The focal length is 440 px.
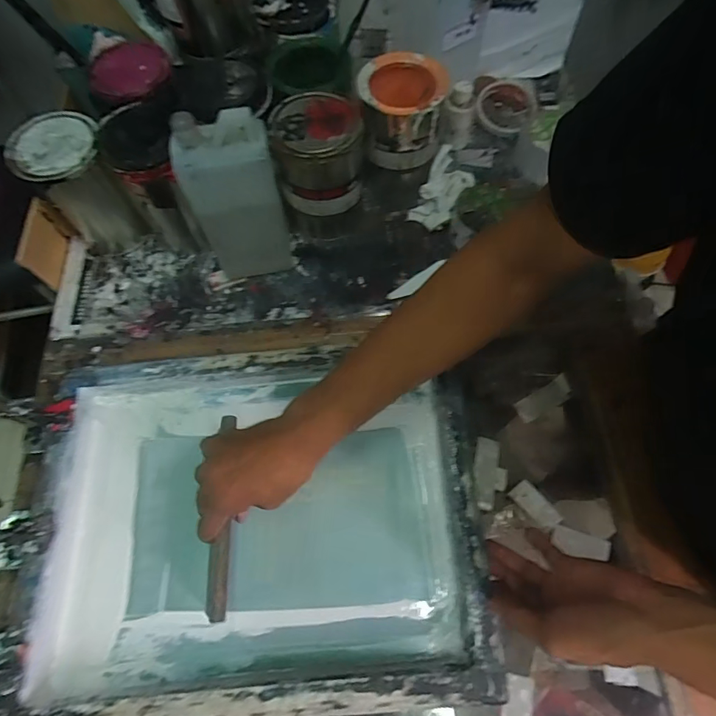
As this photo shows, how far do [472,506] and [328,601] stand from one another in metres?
0.174

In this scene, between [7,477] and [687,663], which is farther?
[7,477]

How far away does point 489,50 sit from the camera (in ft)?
2.302

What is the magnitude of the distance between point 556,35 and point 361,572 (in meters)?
0.808

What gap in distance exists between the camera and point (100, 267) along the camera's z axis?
2.047 feet

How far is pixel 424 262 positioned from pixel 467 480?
0.293m

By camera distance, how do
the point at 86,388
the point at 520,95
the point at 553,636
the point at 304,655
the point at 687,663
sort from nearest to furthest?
the point at 687,663 < the point at 553,636 < the point at 304,655 < the point at 86,388 < the point at 520,95

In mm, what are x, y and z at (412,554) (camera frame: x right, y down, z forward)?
(57, 206, 464)

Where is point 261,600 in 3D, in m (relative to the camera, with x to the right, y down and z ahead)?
(-0.098, 0.246, 0.450)

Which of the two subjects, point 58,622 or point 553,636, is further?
point 58,622

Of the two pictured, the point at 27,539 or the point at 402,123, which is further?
the point at 402,123

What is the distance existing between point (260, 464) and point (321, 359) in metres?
0.173

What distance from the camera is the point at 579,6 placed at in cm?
64.6

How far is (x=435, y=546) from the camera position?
18.32 inches

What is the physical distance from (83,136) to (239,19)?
0.778 feet

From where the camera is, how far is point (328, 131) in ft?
1.654

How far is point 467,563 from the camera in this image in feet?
1.376

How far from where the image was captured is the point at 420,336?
1.184 feet

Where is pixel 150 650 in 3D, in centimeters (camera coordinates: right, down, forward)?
(-20.5, 28.9, 43.8)

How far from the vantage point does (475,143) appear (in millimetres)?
675

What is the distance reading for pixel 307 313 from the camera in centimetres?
58.1

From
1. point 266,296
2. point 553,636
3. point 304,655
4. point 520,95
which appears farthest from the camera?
point 520,95

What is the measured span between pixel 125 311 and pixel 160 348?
8.2 centimetres
